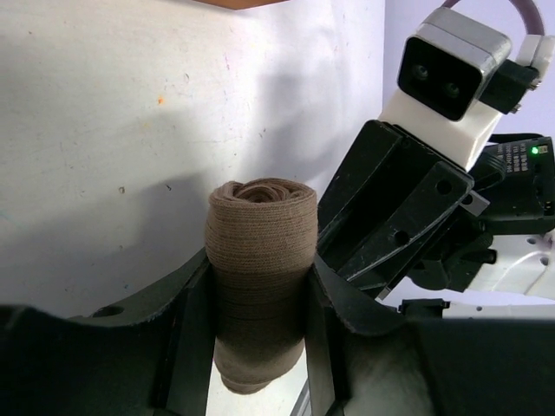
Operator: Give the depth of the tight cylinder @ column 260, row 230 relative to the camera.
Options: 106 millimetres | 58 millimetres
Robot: 106 millimetres
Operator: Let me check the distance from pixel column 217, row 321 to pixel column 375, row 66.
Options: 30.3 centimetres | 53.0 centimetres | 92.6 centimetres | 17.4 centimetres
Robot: 53.0 centimetres
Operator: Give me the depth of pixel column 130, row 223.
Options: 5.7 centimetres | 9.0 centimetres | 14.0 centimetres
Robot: 14.0 centimetres
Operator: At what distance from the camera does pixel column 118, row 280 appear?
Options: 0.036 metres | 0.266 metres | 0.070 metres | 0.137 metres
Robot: 0.137 metres
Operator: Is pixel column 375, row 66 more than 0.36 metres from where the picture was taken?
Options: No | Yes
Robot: Yes
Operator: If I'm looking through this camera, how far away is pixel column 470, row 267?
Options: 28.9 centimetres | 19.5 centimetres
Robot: 28.9 centimetres
